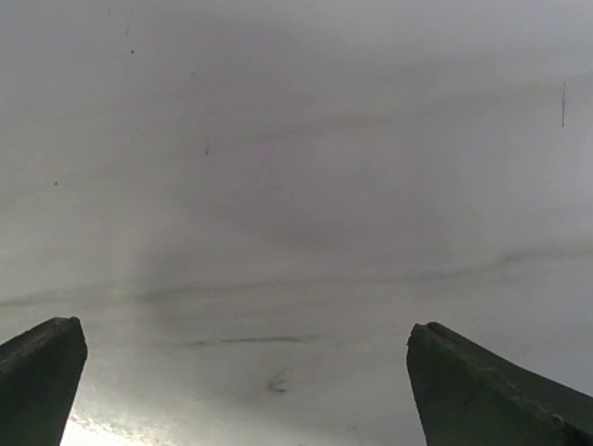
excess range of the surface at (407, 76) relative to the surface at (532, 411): 0.092 m
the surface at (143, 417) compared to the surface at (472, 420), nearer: the surface at (472, 420)
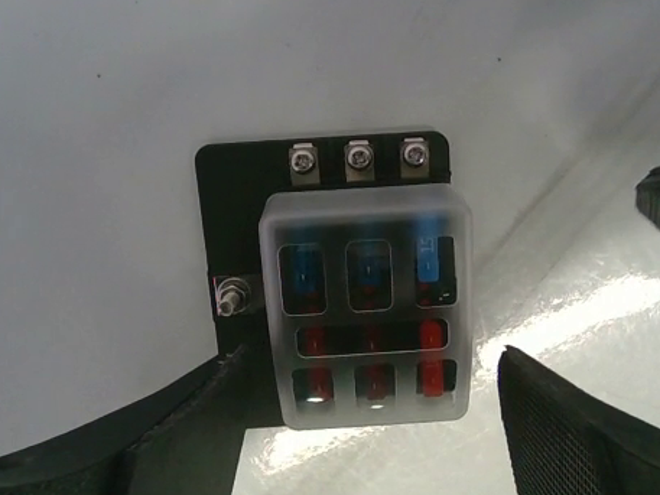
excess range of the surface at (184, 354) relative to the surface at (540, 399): 0.069 m
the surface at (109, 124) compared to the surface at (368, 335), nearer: the surface at (368, 335)
